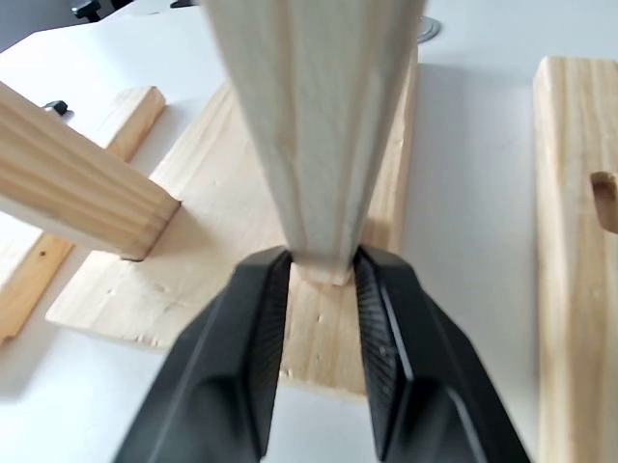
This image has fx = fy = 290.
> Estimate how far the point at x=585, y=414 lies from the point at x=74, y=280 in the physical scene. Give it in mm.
219
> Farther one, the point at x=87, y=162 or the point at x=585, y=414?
point at x=87, y=162
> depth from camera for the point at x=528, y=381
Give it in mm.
113
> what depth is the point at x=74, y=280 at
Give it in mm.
150
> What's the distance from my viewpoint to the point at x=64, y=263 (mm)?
192
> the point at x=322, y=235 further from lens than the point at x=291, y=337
no
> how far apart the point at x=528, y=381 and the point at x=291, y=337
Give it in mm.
94
